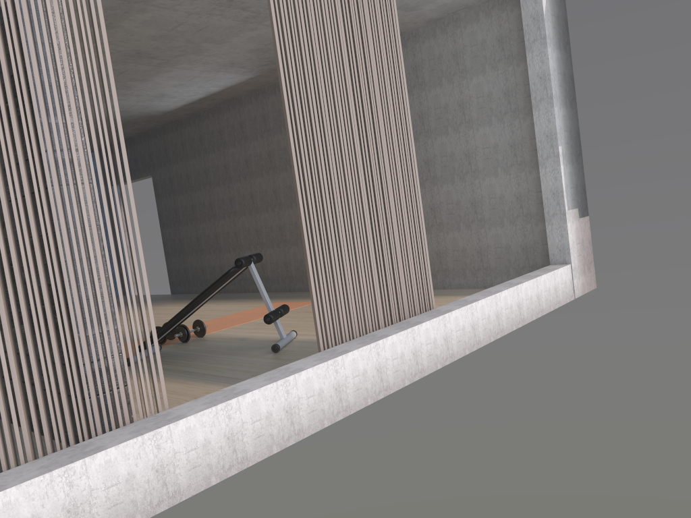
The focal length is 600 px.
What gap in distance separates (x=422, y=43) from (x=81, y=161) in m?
4.70

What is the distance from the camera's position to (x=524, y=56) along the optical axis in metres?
5.53

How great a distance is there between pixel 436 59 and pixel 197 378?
159 inches

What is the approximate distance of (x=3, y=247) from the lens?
2106mm

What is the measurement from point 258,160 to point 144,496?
21.1ft

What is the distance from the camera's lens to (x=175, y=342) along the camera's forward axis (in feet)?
18.2

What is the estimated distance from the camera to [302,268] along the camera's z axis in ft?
26.2

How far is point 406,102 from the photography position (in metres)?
3.92

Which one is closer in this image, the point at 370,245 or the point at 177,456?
the point at 177,456

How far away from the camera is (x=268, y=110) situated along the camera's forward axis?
796 centimetres

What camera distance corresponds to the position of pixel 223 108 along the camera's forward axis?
28.1 feet

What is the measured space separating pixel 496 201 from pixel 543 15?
174 centimetres

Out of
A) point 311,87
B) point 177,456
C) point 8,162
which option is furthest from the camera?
point 311,87

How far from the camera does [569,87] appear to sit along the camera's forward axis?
5.37 metres

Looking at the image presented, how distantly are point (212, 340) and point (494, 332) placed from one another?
101 inches

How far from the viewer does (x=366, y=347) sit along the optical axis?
3.18 metres

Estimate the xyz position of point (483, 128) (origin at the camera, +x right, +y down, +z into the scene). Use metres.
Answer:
(1.36, -1.29, 5.92)

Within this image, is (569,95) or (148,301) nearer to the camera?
(148,301)

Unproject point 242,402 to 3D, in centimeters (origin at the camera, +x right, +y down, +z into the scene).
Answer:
(-44, 62, 257)

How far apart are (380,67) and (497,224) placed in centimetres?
273

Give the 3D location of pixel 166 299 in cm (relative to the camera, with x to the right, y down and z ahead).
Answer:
(-285, 65, 951)

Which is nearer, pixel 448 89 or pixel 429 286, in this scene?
pixel 429 286

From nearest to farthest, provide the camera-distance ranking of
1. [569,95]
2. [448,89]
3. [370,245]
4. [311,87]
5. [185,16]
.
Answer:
1. [311,87]
2. [370,245]
3. [185,16]
4. [569,95]
5. [448,89]
